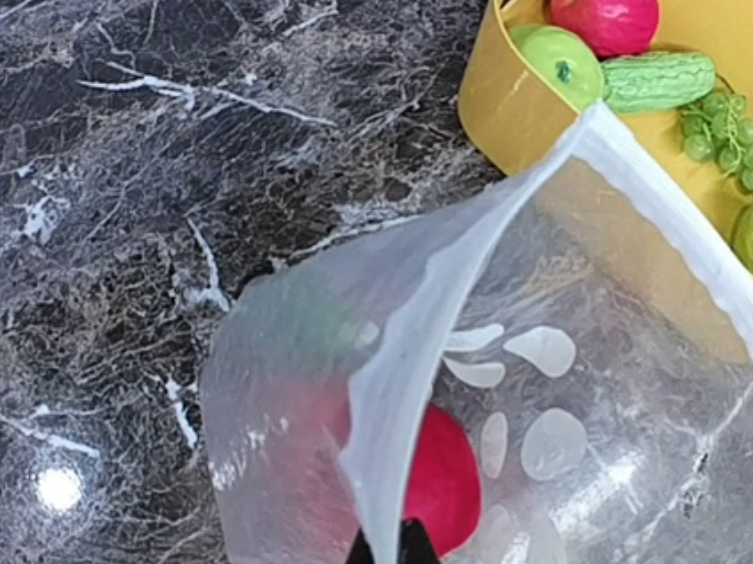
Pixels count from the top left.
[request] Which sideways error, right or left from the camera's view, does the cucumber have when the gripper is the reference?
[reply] right
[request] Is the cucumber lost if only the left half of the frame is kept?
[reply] yes
